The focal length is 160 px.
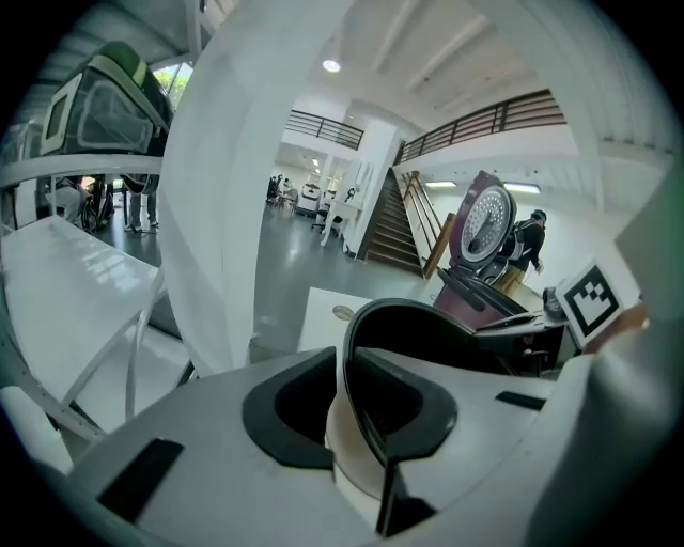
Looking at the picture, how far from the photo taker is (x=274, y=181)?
14.617 ft

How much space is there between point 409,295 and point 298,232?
227.6 centimetres

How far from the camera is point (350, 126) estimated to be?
4287 mm

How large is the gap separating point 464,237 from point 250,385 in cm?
50.3

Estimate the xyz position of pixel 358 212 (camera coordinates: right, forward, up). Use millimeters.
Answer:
(196, 2431, 928)

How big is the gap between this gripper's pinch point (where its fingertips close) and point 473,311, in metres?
0.303

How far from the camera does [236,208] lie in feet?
1.135

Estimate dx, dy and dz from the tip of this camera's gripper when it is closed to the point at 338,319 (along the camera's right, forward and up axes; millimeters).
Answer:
(-26, 260, -62)

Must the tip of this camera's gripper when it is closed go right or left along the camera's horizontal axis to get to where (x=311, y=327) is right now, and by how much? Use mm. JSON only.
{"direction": "left", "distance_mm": 81}

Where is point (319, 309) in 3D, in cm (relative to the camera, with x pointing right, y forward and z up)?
(-6.6, 38.3, -9.3)

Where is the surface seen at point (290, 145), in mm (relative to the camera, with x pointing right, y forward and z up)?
(-1847, 4369, 4152)

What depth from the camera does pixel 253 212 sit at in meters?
0.445

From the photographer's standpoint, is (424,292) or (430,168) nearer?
(424,292)

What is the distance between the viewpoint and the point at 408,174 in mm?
4149

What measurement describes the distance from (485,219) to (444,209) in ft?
14.817

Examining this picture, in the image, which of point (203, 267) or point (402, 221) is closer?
point (203, 267)

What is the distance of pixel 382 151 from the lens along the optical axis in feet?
6.716

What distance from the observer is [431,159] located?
316.1 centimetres

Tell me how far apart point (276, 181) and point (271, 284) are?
465.1 cm

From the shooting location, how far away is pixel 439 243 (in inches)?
100.92

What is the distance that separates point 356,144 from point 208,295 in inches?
241.93

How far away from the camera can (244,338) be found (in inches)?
23.83

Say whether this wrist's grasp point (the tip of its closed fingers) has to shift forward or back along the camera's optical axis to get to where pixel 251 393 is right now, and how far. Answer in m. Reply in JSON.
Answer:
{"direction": "back", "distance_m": 0.059}

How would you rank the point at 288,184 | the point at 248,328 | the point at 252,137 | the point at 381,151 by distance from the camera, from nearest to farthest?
the point at 252,137
the point at 248,328
the point at 381,151
the point at 288,184

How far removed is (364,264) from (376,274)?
0.284 m

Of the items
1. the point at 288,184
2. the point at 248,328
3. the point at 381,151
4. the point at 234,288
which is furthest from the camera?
the point at 288,184

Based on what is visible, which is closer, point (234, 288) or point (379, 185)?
point (234, 288)
